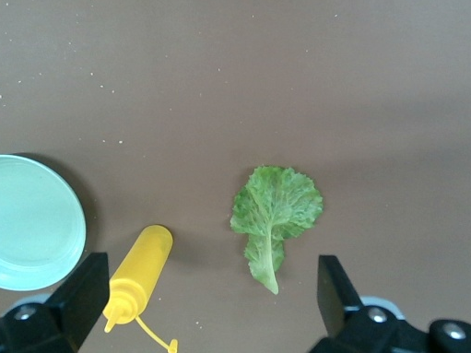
To move the yellow squeeze bottle near [138, 275] onto the spot of the green lettuce leaf by the shortest path, which way does it go in the image, left or right? -> right
Looking through the camera, which side of the green lettuce leaf does the yellow squeeze bottle near [138, 275] sit on, left or right? -> left
